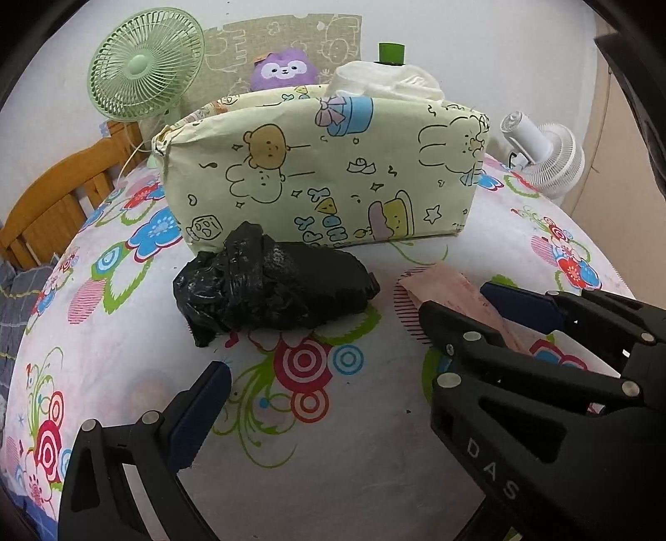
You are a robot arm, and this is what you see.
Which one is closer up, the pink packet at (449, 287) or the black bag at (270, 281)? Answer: black bag
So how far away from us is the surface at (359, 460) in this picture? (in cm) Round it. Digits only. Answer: 9
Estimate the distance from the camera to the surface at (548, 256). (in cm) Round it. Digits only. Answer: 17
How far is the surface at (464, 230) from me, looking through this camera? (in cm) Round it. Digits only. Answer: 19
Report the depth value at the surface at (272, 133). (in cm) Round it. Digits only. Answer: 10
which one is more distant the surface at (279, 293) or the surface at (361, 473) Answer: surface at (279, 293)
